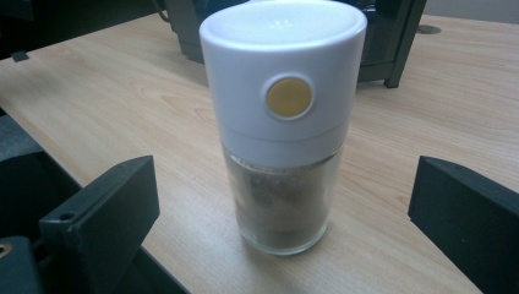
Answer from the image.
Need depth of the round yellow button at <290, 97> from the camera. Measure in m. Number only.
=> 0.083
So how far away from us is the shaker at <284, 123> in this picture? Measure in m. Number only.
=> 0.090
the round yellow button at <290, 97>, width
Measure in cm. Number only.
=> 1.4
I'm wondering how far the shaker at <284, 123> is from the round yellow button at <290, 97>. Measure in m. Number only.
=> 0.010
